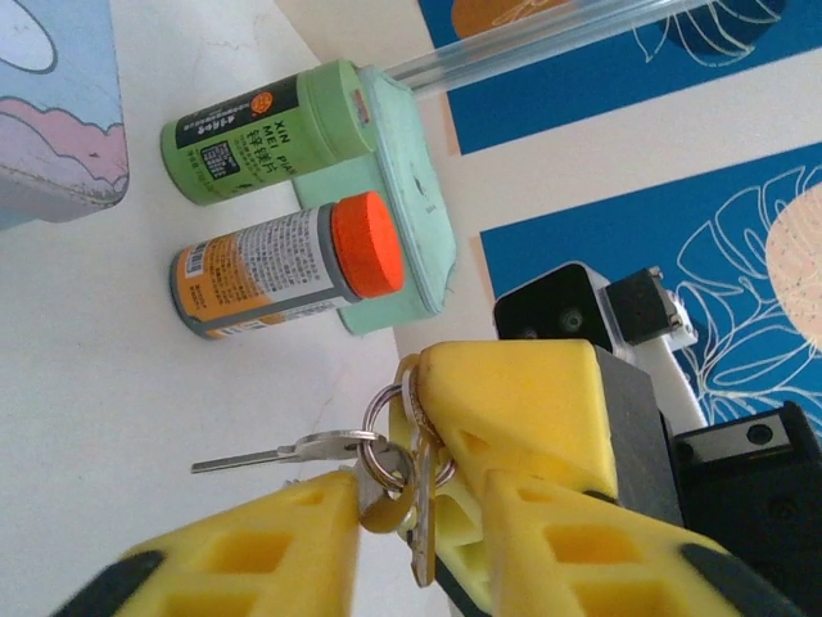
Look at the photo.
How much is the width of the green can near 303,122? No need to be exact.
5 centimeters

Can u tell how long the green can near 303,122 is
No need to be exact.
11 centimeters

Camera-to-green can near 303,122 range? No need to be exact.
25 centimeters

